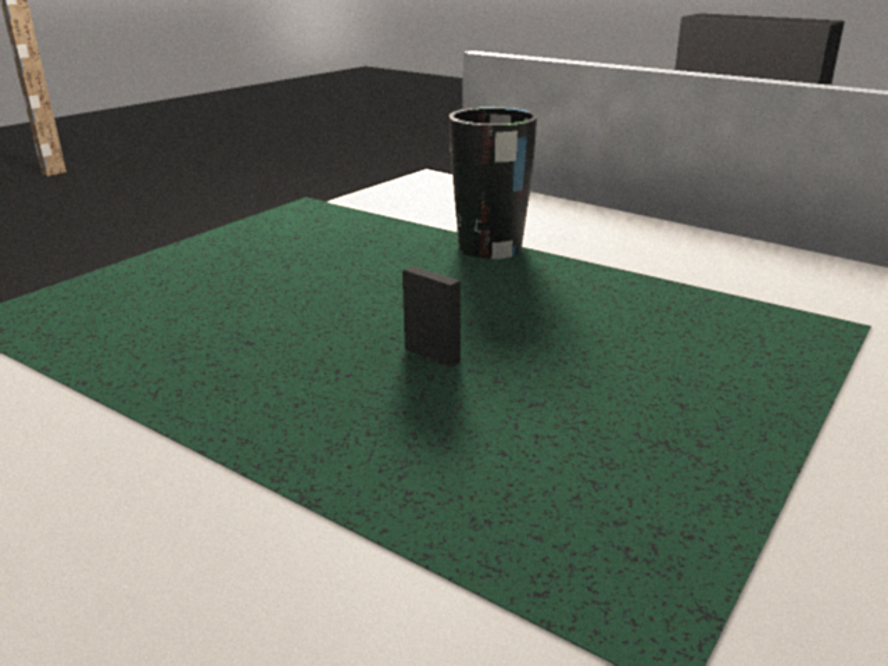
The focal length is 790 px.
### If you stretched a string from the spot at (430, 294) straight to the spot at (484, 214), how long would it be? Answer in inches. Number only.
8.4

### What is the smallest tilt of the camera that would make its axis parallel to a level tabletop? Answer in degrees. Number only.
27

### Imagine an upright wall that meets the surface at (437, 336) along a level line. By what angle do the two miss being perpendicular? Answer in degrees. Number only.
90

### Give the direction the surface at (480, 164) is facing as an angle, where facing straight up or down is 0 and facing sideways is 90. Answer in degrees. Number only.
87

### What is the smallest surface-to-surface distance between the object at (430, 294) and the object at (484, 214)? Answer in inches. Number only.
7.4

